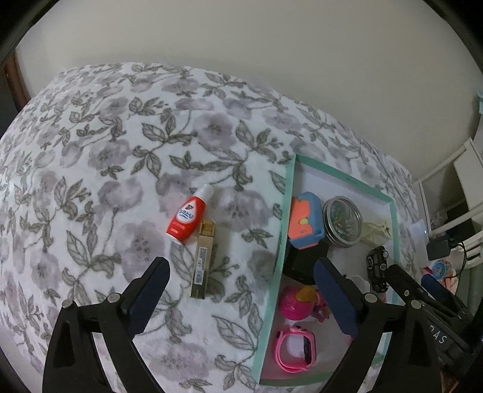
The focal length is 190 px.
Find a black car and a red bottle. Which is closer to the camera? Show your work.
Black car: pixel (376, 259), depth: about 21.4 cm
Red bottle: pixel (183, 224), depth: about 18.5 cm
Depths: 18.5 < 21.4
Answer: red bottle
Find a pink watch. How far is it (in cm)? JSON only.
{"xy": [309, 337], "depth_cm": 16.3}
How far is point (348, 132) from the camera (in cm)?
35.5
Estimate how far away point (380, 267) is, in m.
0.21
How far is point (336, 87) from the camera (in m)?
0.31
